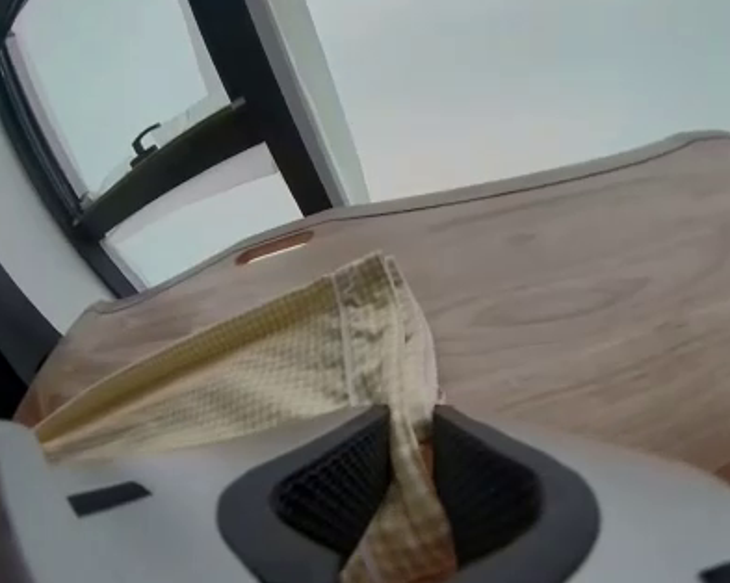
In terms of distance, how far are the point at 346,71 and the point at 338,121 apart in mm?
111

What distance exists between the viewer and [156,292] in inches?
16.12

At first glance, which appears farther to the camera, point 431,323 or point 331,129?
point 331,129

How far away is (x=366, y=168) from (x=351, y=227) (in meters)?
0.39

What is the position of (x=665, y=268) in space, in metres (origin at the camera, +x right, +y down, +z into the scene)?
(0.193, -0.011, 0.119)

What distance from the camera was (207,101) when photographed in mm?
558

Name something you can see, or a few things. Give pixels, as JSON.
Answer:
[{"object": "checked fabric", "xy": [376, 338]}]

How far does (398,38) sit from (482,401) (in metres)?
0.63

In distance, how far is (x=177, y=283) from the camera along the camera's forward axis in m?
0.40

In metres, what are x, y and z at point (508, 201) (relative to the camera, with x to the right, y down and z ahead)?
(0.137, -0.087, 0.238)

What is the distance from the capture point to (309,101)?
53.6cm

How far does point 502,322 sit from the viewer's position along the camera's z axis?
0.15 metres

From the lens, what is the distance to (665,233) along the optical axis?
0.13 meters

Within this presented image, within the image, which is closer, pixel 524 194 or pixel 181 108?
pixel 524 194

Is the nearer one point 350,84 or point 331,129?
point 350,84

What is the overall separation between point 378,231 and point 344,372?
0.17 metres

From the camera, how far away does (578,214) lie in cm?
18.7

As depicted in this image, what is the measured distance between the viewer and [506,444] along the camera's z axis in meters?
0.07
